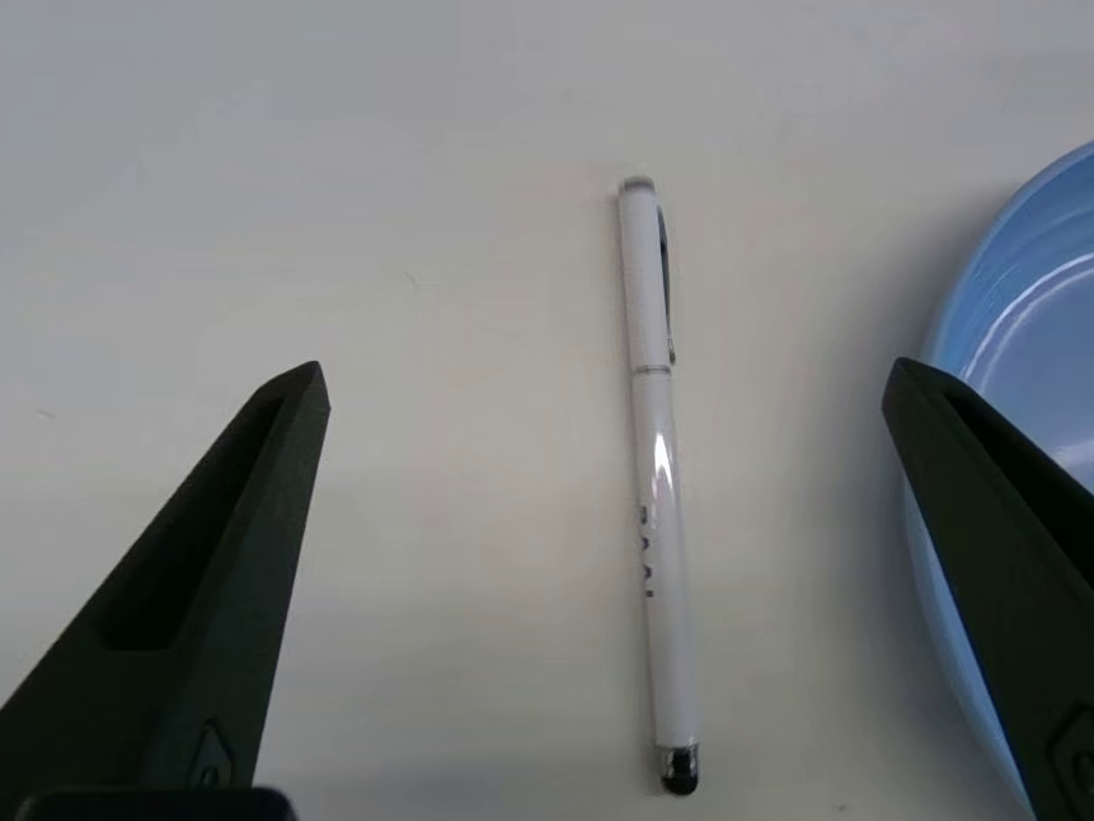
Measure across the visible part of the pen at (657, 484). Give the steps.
Physical size ≈ 14.1 cm
Opposite edges: (639, 178), (677, 793)
Size in pixels = √((677 - 639)² + (793 - 178)²) = 616 px
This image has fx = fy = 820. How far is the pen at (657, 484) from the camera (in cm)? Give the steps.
Distance = focal length · physical size / size in pixels = 820 · 14.1 / 616 = 18.8 cm
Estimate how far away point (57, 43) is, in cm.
18.4
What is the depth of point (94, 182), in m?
0.180
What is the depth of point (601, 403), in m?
0.191
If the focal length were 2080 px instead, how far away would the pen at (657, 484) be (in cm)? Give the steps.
Distance = focal length · physical size / size in pixels = 2080 · 14.1 / 616 = 47.6 cm
